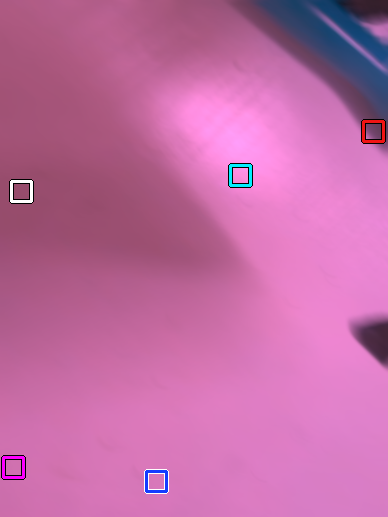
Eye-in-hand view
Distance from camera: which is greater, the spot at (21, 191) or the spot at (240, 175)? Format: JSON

{"estimate": "spot at (240, 175)"}

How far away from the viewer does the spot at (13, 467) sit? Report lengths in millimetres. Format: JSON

{"estimate_mm": 112}

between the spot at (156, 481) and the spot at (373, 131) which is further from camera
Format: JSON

{"estimate": "spot at (156, 481)"}

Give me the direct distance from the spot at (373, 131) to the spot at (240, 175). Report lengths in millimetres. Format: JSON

{"estimate_mm": 44}

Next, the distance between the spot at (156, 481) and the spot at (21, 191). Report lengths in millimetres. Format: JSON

{"estimate_mm": 103}

